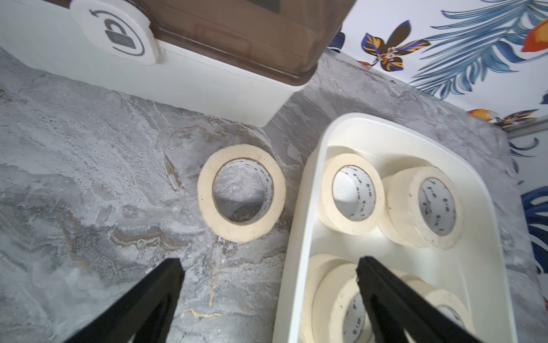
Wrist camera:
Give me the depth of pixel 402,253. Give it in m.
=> About 0.342 metres
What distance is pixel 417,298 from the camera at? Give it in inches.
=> About 2.6 inches
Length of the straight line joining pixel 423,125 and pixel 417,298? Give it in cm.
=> About 49.9 centimetres
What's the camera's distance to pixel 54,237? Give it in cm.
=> About 20.6 centimetres
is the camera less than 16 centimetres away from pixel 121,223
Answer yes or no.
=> No
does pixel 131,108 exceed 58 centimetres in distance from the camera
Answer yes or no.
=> No
